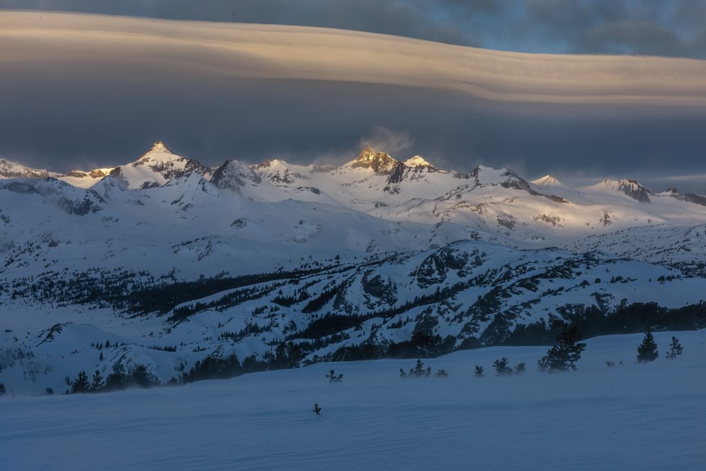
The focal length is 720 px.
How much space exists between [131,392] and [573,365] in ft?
121

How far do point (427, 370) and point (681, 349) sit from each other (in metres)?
18.8

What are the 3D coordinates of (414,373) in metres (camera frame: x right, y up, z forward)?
(4.97, -11.22, 58.38)

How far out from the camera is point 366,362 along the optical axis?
261 feet

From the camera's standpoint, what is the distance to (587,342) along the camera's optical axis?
68.2m

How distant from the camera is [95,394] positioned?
60875mm

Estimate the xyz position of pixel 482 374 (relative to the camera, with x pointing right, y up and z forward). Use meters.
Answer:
(9.64, -10.33, 53.22)

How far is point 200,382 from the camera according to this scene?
7456cm

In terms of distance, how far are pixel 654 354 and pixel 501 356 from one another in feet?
52.0

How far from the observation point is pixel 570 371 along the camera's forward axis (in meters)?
49.9

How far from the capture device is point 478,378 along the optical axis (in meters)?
50.2

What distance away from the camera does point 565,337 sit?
52.0 meters

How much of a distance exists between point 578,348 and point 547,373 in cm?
324

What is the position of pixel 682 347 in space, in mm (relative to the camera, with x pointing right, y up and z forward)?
(24826, -8423, 54094)

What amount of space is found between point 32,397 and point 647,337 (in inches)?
1916

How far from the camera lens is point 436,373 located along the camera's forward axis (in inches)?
2277

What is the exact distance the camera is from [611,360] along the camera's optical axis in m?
55.7
